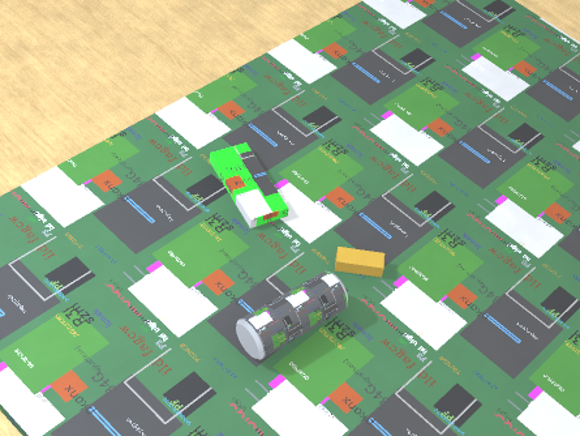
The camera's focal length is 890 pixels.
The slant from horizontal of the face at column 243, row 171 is 0 degrees.
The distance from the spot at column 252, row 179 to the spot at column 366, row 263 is 7.9 inches.
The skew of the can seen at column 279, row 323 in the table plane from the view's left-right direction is 37 degrees.
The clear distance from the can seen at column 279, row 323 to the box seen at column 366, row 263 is 1.4 inches.
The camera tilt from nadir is 41 degrees.
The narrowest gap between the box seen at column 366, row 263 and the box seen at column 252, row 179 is 3.5 inches.
